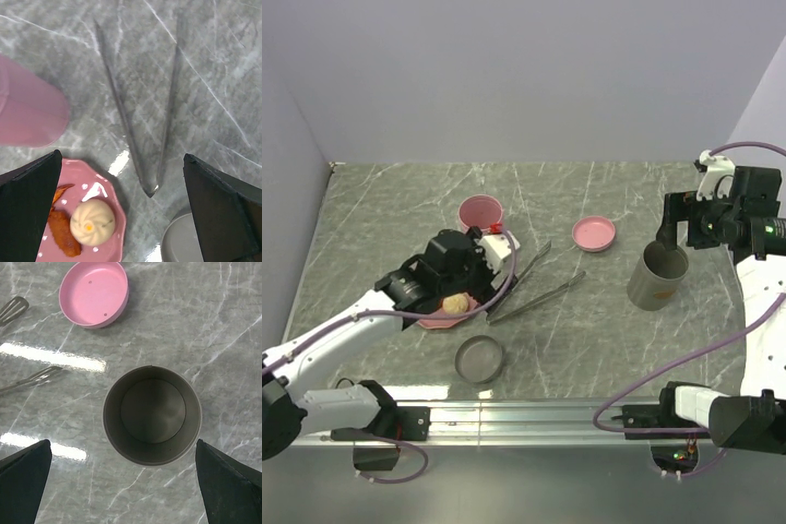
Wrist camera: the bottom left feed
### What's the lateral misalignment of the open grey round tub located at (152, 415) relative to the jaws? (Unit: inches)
Should be 1.5 in to the right.

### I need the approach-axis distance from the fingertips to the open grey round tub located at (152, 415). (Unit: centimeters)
Approx. 17.9 cm.

